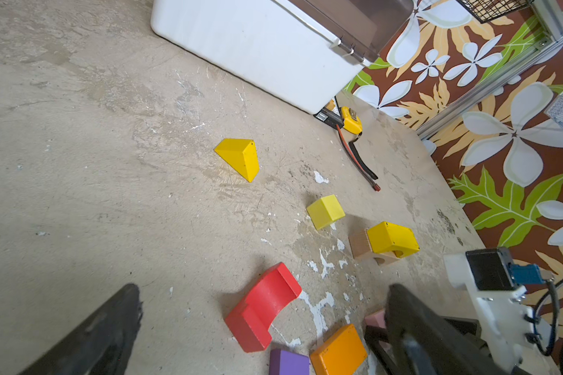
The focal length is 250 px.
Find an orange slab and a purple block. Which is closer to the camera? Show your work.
Orange slab: pixel (337, 358), depth ≈ 22.7 cm
Purple block: pixel (288, 364), depth ≈ 19.9 cm
Depths: 19.9 < 22.7
Answer: purple block
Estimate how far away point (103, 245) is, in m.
0.188
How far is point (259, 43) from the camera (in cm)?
36.3
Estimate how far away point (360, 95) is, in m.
0.754
